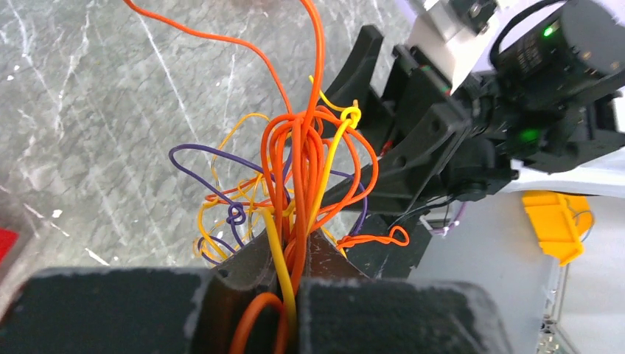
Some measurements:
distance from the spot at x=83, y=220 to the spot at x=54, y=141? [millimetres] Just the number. 74
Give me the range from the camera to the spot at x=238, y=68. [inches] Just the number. 15.2
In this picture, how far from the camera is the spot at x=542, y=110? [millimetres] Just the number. 260
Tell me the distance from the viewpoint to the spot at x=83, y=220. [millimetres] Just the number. 279
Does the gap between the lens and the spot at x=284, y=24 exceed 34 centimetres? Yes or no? yes
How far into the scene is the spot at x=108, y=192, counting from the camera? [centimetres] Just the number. 29.2
